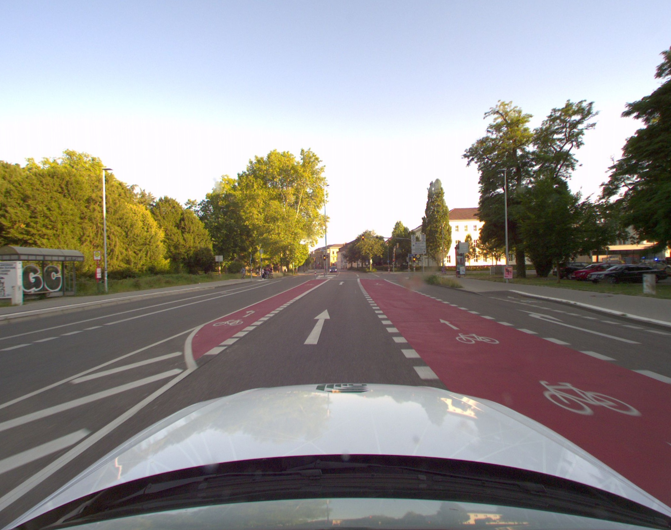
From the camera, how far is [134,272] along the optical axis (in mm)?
46341

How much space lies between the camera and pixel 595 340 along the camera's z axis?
620 cm

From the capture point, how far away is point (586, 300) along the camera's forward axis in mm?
12462

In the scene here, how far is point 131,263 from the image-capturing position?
45447 millimetres

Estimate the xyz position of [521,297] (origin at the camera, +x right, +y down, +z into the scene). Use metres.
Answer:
(9.17, 1.59, 15.19)

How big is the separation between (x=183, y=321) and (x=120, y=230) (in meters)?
46.0

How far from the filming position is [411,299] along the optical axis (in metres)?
13.8

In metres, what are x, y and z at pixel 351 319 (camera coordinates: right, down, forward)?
(0.46, 1.50, 8.64)

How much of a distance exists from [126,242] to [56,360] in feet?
163

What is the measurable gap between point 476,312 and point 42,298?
23578 mm

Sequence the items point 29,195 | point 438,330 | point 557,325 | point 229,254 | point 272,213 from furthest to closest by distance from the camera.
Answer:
point 229,254
point 272,213
point 29,195
point 557,325
point 438,330

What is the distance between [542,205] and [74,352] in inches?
1086

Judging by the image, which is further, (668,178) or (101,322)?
(668,178)

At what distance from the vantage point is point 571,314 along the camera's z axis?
32.0 feet

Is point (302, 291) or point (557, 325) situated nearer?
point (557, 325)

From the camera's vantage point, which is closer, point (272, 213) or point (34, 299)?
point (34, 299)

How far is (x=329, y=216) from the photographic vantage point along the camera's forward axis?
70.8m

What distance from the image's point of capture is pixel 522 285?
66.0 feet

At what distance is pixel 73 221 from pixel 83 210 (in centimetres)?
182

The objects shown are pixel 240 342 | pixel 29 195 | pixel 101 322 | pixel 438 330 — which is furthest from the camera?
pixel 29 195

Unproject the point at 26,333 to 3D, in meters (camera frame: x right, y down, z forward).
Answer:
(-8.47, 1.84, 8.52)

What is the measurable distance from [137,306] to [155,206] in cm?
5562

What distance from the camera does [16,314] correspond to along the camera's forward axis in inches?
458
